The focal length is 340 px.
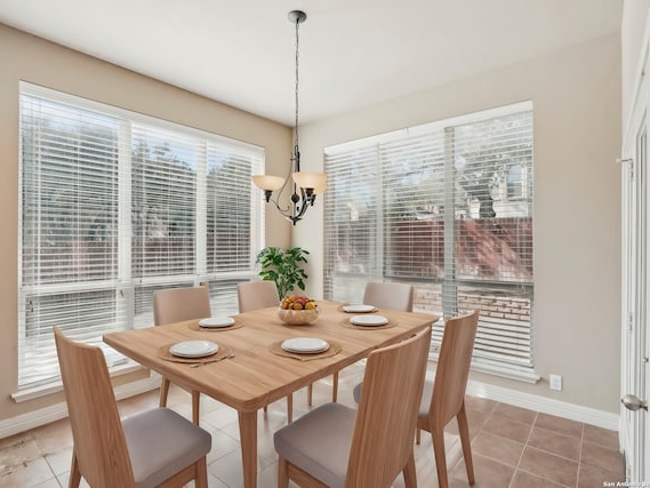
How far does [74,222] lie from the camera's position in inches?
111

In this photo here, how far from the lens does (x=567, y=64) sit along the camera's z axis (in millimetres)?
2595

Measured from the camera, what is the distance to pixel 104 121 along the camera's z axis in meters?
3.01

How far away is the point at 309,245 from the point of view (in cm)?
440

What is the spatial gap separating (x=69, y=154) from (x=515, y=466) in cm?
388

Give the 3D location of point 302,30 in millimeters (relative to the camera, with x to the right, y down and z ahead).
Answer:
(-162, -1544, 2487)

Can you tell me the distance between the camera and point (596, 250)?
8.08ft

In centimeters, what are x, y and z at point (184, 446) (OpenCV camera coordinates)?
(-58, 84, 144)

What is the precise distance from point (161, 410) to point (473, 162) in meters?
2.99

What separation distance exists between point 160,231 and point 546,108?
355cm

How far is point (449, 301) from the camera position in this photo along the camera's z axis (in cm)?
325

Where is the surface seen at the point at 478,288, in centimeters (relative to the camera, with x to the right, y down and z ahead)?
(139, 40, 307)

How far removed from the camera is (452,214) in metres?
3.20

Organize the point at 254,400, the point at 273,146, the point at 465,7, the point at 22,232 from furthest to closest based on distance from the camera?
the point at 273,146, the point at 22,232, the point at 465,7, the point at 254,400

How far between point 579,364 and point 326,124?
3.49 m

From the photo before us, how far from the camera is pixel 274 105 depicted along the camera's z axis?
387 centimetres

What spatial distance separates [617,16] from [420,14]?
132 cm

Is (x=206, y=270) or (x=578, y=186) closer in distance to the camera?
(x=578, y=186)

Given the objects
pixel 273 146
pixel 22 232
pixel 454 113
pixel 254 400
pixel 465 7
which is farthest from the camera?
pixel 273 146

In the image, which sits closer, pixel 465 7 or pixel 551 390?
pixel 465 7

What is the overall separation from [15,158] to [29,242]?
0.61m

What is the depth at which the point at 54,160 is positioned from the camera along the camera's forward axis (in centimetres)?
274

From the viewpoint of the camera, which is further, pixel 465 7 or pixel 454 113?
pixel 454 113
